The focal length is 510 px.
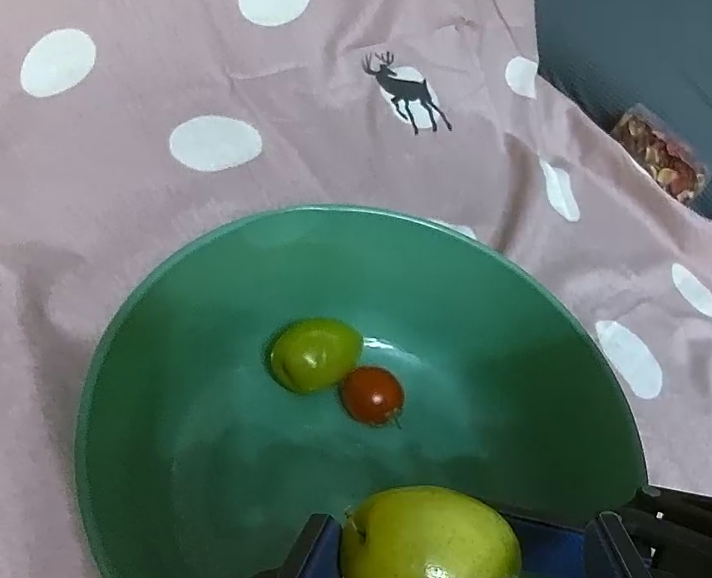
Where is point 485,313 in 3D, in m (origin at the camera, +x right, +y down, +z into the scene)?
(0.061, 0.011, 0.239)

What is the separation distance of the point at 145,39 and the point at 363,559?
45.1cm

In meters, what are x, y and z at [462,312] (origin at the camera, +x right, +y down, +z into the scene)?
(0.051, 0.011, 0.244)

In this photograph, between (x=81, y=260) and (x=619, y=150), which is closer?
(x=81, y=260)

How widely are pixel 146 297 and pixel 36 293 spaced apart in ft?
0.328

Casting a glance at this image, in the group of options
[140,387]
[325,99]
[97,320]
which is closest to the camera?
[140,387]

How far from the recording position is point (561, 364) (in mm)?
216

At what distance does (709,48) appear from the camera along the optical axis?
19.92 inches

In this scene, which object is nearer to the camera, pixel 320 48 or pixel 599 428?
pixel 599 428

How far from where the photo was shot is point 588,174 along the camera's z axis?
0.535 metres

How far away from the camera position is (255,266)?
22.0cm

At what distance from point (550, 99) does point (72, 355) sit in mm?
549

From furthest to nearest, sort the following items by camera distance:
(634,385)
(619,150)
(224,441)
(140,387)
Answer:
(619,150) > (634,385) > (224,441) > (140,387)

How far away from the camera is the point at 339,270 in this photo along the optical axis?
24.1 centimetres

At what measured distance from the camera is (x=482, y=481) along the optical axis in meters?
0.230

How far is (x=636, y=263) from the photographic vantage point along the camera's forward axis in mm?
441

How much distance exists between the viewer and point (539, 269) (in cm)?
37.0

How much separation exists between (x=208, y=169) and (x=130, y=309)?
7.53 inches

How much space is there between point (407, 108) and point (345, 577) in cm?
41.6

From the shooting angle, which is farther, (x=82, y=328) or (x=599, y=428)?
(x=82, y=328)

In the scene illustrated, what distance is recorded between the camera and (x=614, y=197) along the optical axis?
52.1 cm

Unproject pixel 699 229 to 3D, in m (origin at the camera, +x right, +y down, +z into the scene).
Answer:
(0.375, -0.085, 0.482)

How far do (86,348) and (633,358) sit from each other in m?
0.361
